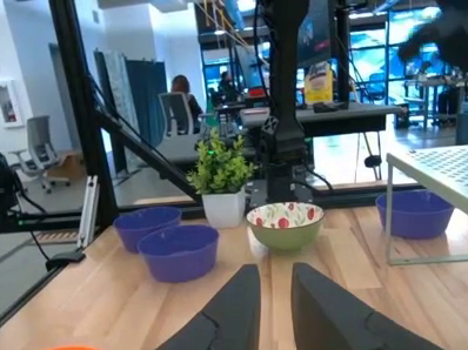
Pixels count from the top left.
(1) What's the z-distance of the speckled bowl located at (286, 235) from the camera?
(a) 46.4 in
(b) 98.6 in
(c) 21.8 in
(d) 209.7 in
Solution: c
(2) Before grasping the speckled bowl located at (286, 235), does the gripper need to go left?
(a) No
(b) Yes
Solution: a
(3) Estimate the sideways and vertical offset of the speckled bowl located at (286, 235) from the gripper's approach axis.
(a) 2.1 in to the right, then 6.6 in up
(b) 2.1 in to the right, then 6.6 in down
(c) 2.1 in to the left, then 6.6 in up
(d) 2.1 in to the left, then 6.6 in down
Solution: b
